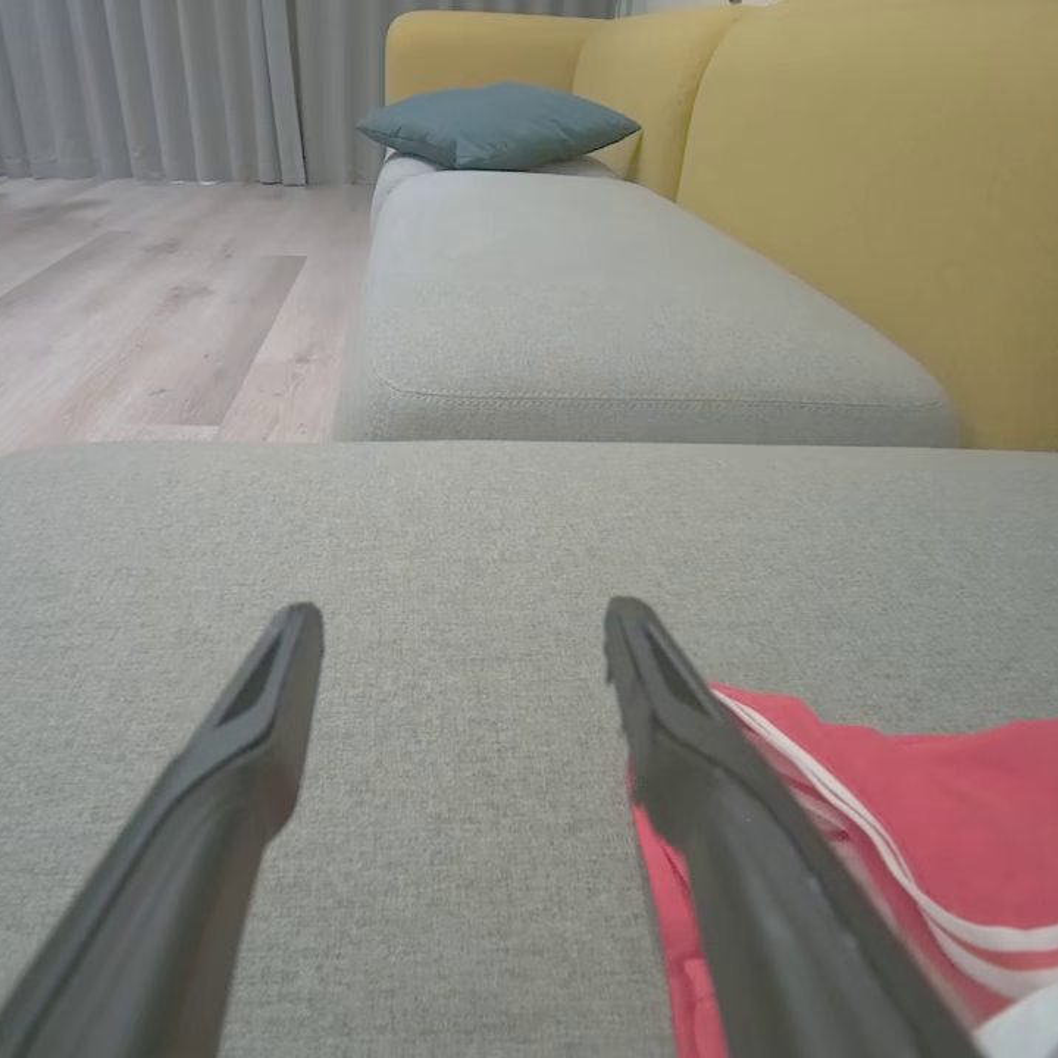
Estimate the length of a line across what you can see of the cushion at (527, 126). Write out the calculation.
Actual span ≈ 64.8 cm
Edge pixels: (357, 126), (638, 126)
Apparent span = 638 − 357 = 281 px
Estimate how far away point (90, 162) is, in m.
3.261
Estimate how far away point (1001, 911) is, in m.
0.164
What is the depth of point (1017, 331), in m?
0.618
